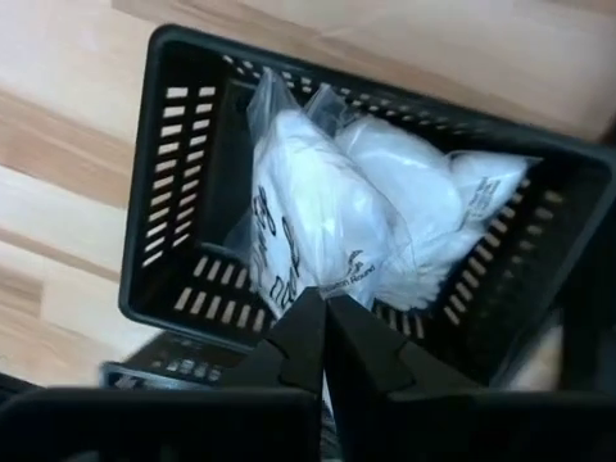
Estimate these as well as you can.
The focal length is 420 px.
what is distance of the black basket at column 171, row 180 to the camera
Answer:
Approximately 16.0 centimetres
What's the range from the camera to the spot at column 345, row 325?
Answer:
Approximately 8.2 centimetres
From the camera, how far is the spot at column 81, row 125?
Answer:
Approximately 19.3 centimetres
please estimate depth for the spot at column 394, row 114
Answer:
Approximately 15.0 centimetres
